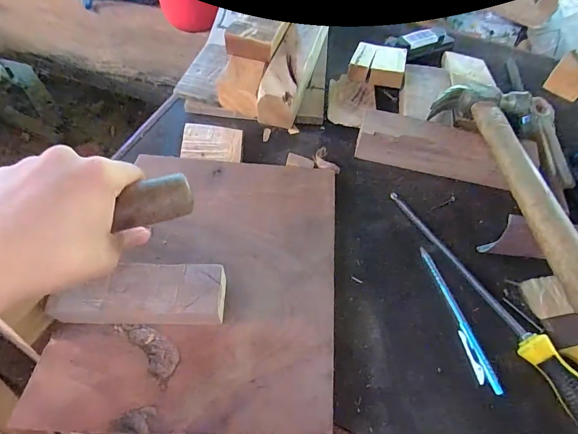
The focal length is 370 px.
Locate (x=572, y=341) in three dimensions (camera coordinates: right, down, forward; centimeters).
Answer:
(24.7, 10.8, 31.8)

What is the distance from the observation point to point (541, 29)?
626 mm

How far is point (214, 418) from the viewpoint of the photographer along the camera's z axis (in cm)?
27.0

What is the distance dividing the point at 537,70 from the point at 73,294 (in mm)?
649

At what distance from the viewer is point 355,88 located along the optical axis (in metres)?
0.481

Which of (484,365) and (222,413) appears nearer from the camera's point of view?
(222,413)

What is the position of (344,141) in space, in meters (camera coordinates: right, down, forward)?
(0.068, -0.092, 0.448)

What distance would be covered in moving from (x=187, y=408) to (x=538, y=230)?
319 millimetres

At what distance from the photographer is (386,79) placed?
476 mm

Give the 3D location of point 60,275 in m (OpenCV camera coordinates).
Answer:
(-0.126, 0.032, 0.201)

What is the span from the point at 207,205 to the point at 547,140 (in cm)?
39.4

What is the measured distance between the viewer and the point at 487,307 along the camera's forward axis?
339 millimetres

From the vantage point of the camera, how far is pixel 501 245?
0.361 m

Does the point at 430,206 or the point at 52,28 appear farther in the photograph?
the point at 52,28

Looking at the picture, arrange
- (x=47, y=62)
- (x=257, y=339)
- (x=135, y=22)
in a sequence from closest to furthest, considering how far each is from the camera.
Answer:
1. (x=257, y=339)
2. (x=135, y=22)
3. (x=47, y=62)

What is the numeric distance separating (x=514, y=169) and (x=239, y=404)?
324mm

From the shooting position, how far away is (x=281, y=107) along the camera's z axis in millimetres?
415

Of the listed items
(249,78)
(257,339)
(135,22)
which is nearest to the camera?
(257,339)

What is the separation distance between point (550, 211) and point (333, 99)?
27.0 cm

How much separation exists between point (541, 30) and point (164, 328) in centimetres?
75.0

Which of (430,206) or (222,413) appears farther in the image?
(430,206)

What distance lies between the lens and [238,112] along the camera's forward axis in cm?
45.8

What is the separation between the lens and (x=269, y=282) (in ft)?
1.085
